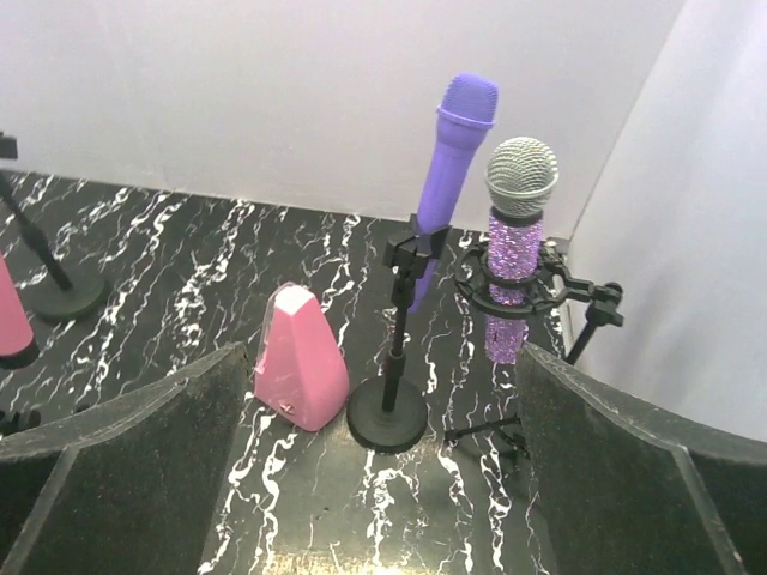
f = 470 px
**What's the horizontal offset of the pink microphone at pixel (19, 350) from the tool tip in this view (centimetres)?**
28.3 centimetres left

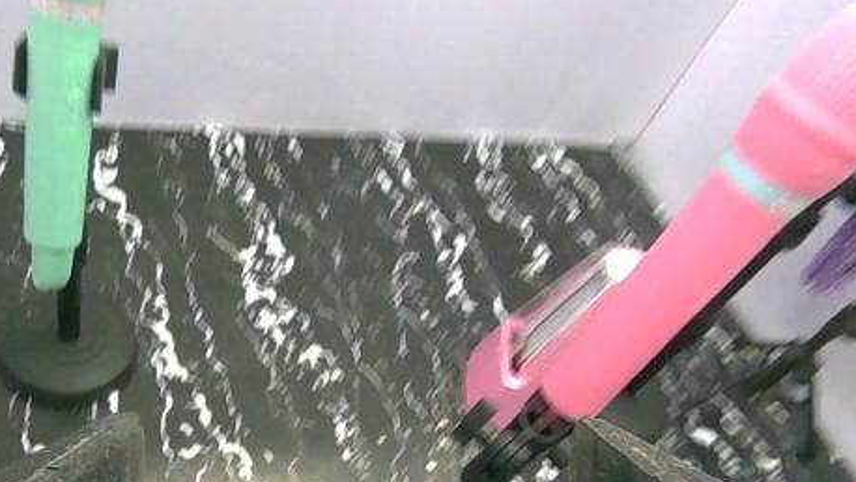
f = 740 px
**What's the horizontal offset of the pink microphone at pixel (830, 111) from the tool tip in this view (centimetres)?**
16.0 centimetres right

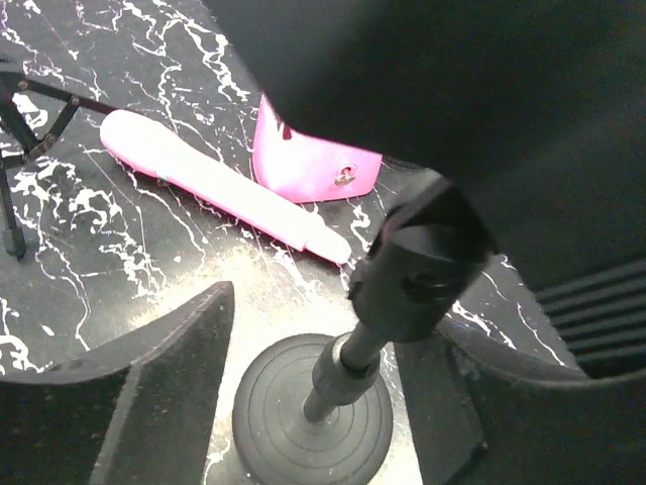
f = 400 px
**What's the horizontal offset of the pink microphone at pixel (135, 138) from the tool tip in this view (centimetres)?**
14.8 centimetres left

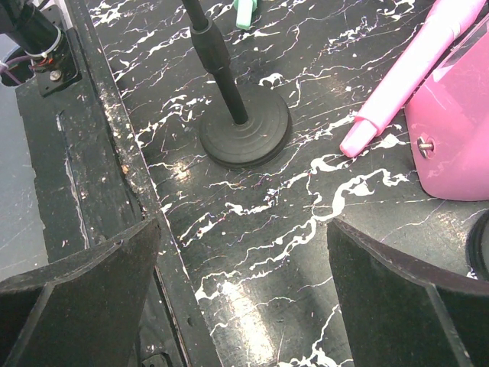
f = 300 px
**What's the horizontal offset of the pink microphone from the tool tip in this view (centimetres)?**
21.3 centimetres right

